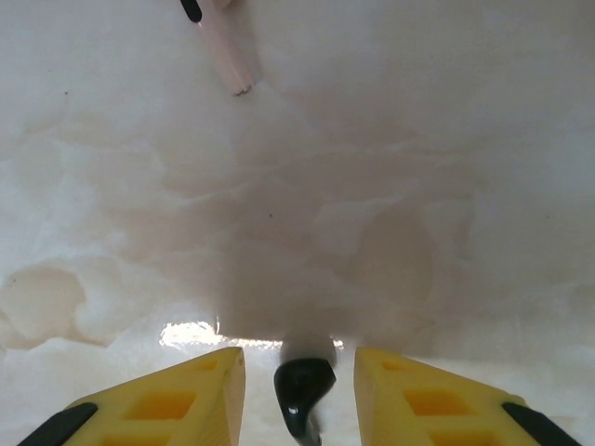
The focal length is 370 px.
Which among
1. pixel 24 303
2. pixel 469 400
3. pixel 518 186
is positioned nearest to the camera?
pixel 469 400

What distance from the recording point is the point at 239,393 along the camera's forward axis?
89 mm

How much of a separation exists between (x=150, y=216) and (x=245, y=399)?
60 millimetres

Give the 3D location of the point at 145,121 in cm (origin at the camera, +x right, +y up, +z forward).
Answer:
(-3.8, 2.6, 9.0)

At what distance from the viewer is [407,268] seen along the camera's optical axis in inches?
3.67

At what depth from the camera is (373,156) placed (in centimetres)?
8.7

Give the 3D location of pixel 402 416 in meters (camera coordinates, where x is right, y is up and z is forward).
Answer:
(0.017, -0.031, 0.060)

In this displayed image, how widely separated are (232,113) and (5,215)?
71 millimetres

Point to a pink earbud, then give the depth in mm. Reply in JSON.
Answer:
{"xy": [228, 56], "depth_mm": 78}

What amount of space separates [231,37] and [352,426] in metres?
0.110

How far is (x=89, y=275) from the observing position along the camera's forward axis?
103mm

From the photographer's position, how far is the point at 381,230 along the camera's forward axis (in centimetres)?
9.1

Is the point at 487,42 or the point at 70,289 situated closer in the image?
the point at 487,42

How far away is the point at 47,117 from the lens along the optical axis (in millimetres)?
92

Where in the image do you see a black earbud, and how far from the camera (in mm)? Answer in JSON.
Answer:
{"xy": [302, 390], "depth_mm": 93}

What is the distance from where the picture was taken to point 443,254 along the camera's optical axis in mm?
91

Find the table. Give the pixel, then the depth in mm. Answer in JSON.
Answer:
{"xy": [419, 185], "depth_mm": 88}

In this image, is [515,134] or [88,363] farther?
[88,363]

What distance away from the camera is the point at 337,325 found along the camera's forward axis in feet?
0.326

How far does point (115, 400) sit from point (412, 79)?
0.089 metres
